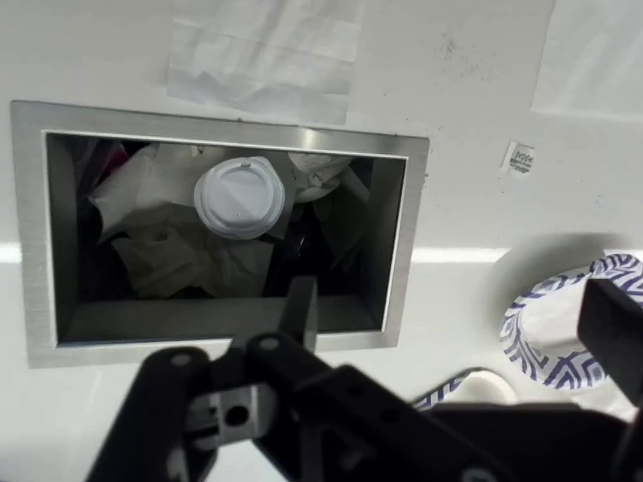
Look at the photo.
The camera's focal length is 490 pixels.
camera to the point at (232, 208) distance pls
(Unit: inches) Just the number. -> 21.5
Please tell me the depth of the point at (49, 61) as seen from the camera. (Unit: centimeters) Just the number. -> 32.0
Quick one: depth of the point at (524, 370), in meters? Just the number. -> 0.465
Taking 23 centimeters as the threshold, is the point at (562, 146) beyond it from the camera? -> Yes
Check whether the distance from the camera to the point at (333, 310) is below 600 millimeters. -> Yes
